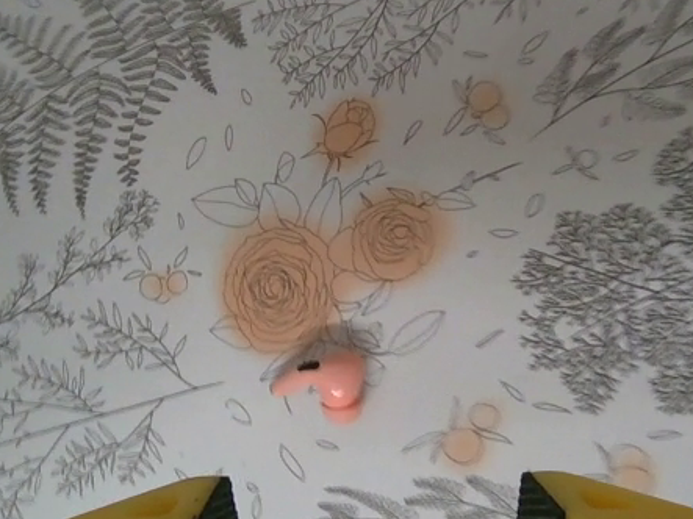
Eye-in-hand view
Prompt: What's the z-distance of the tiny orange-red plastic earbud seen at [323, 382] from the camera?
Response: Roughly 0.182 m.

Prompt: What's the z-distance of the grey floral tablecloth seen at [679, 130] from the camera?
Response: Roughly 0.172 m.

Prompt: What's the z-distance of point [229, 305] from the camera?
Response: Roughly 0.209 m.

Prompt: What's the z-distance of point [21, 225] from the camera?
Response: Roughly 0.239 m.

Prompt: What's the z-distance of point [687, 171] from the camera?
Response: Roughly 0.170 m.

